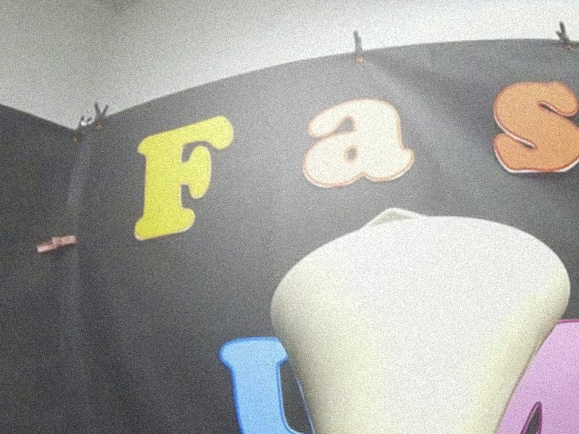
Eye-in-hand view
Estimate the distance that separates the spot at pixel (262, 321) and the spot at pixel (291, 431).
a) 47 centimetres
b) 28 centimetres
b)

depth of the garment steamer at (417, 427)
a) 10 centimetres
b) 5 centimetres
a)

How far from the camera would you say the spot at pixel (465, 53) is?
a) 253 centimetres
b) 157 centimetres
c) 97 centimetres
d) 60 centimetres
c)

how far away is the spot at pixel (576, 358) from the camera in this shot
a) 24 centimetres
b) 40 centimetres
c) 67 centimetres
c)

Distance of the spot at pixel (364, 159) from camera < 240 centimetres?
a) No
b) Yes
b)

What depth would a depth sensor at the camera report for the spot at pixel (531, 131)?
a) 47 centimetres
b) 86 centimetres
b)

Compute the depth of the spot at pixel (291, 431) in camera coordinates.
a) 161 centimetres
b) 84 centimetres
b)

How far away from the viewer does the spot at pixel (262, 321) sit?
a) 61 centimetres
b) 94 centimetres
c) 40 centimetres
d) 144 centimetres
b)

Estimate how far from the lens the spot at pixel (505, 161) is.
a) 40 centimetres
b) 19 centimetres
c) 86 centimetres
c)

